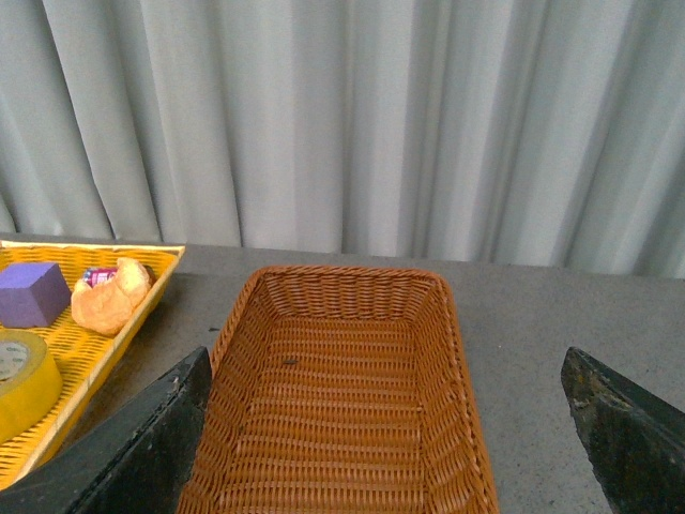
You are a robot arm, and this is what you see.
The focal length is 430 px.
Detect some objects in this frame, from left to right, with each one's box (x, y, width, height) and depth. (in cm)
- yellow tray: [0, 241, 185, 249]; 48.5 cm
- yellow tape roll: [0, 330, 62, 113]; 39.6 cm
- purple box: [0, 262, 71, 66]; 50.2 cm
- orange plush toy: [71, 257, 80, 79]; 49.5 cm
- pink patterned object: [82, 268, 36, 19]; 54.1 cm
- brown wooden tray: [178, 267, 321, 247]; 43.9 cm

